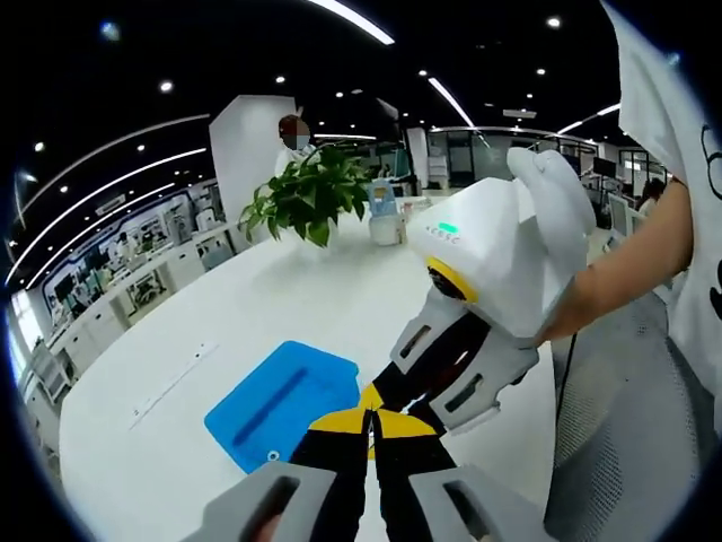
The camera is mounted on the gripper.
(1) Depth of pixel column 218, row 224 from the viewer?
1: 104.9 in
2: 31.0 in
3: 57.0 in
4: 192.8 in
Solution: 1
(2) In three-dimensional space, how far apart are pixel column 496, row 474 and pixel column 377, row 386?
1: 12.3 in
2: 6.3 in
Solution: 2
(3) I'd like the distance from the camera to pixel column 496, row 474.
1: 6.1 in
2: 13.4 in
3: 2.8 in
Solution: 1
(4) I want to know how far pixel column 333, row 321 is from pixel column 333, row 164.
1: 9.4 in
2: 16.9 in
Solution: 2
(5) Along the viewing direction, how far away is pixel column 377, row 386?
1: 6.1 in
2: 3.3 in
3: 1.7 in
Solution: 1
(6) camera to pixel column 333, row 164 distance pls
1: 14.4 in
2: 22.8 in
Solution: 2
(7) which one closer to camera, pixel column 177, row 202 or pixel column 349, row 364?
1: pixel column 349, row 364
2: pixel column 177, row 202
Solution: 1
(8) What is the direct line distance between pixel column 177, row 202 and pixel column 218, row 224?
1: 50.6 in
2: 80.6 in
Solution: 2
